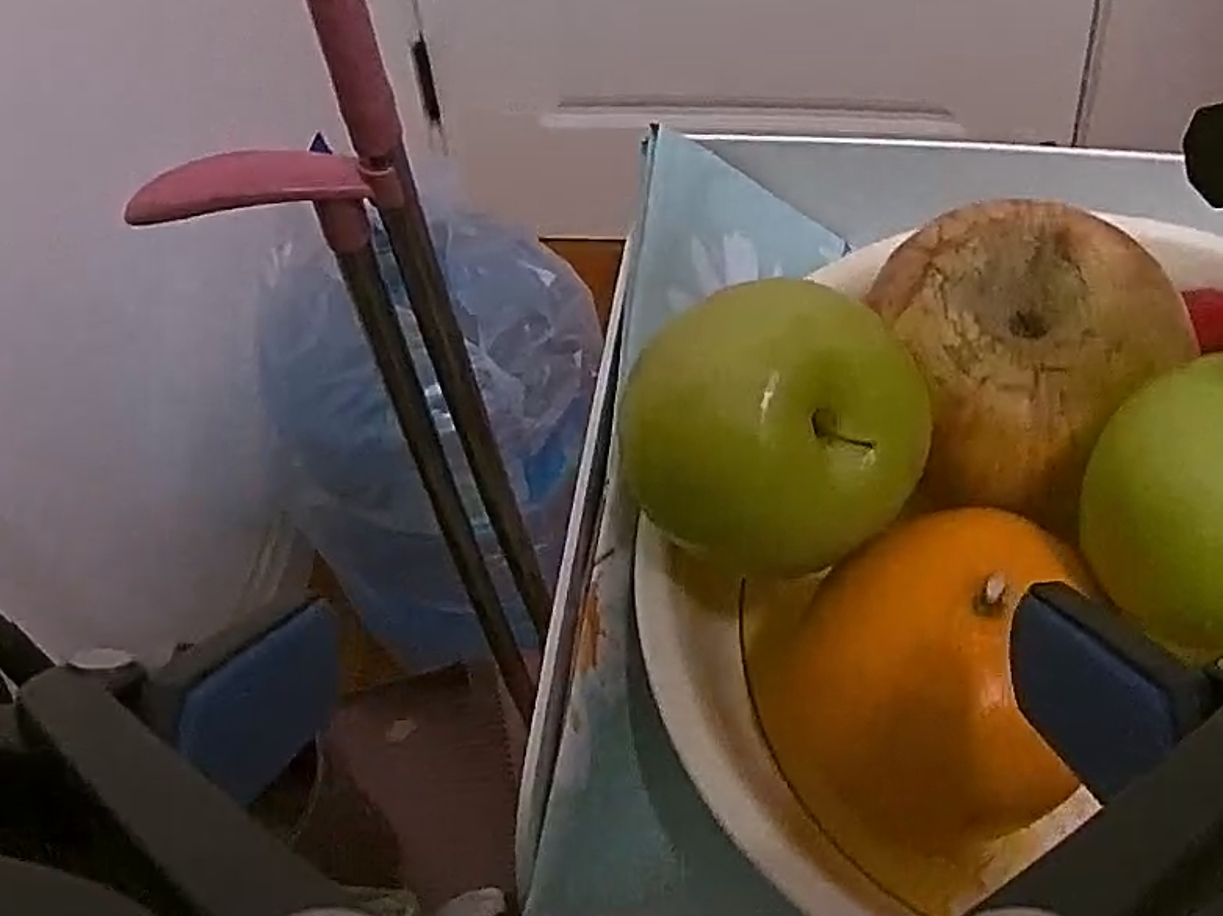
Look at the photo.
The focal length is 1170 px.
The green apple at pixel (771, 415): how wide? about 0.052 m
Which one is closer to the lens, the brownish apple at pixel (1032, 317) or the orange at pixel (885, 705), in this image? the orange
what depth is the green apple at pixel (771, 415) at about 0.187 m
